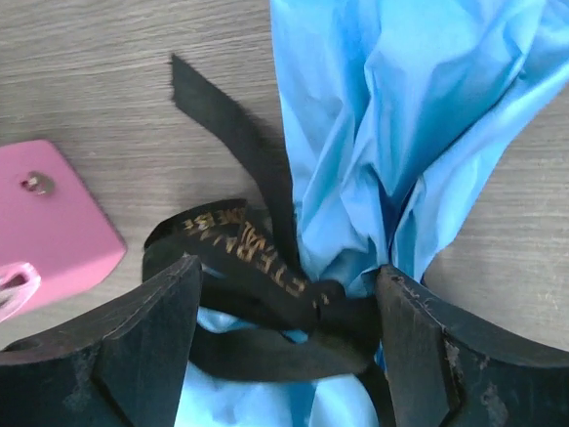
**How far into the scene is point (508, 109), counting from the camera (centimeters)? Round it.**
13 cm

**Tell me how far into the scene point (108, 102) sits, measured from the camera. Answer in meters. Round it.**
0.28 m

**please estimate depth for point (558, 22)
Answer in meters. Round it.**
0.13 m

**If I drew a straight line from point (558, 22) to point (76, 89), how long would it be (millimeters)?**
281 mm

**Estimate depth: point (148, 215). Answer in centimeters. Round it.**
30 cm

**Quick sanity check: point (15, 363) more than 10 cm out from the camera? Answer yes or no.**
No

